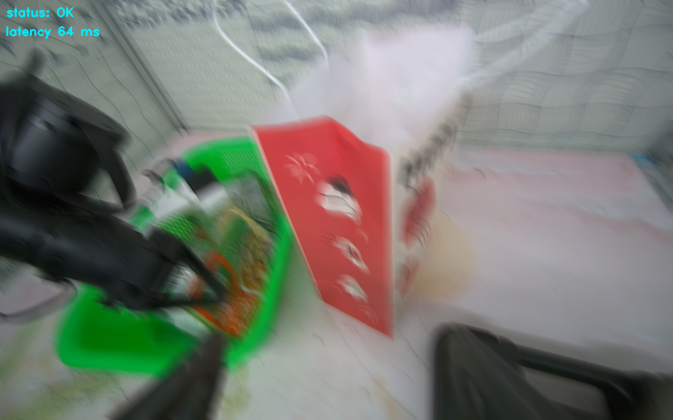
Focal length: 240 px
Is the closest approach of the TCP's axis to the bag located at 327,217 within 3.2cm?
yes
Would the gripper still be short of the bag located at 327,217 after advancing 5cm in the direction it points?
yes
